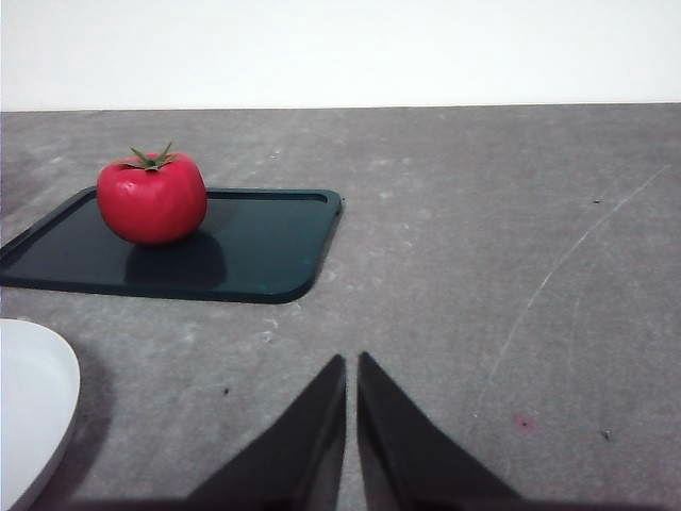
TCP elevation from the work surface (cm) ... 11.5
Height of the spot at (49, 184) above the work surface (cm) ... 0.0
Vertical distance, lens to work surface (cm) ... 20.8
